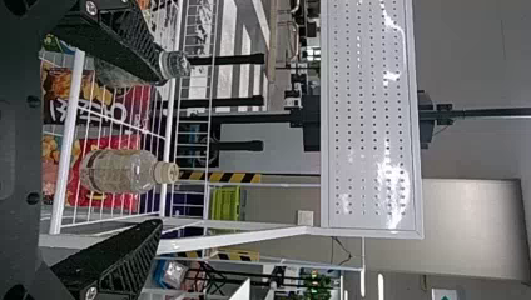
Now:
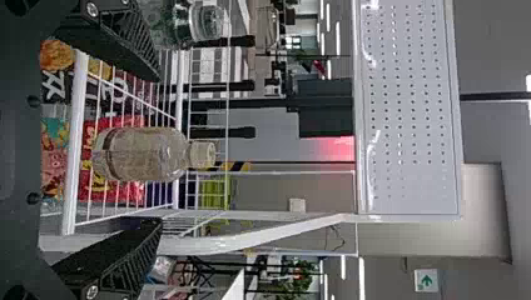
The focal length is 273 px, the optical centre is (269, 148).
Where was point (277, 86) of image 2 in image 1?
[297, 98]
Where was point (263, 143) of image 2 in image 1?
[272, 156]
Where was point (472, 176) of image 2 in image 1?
[489, 192]
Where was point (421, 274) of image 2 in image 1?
[439, 294]
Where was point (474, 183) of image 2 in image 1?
[491, 199]
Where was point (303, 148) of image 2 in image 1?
[310, 161]
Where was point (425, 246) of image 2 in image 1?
[437, 264]
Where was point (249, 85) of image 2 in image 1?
[258, 100]
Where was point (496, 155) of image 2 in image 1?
[512, 171]
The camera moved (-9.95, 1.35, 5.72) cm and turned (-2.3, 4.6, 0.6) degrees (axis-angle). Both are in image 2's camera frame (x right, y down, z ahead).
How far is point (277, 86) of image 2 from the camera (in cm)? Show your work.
Match in image 1: (297, 98)
Lens distortion: small
With the camera's turn undone = (297, 98) rotated by (2.3, -4.6, -0.6) degrees = (275, 87)
Disparity in x = 275 - 277 = -2 px, too small to triangulate
Estimated depth: about 887.8 cm
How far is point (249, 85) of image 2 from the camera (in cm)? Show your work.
Match in image 1: (258, 100)
Lens distortion: small
With the camera's turn undone = (258, 100) rotated by (2.3, -4.6, -0.6) degrees = (235, 88)
Disparity in x = 235 - 249 = -14 px
Pixels from centre = 235 - 269 = -34 px
Depth = (focal length * move right - pixels from centre * move ahead) / disparity = (273 * (-9.95) - (-34) * 5.72) / (-14) = (-2716.35 - (-194.48)) / (-14) = -2521.87 / (-14) = 180.1 cm
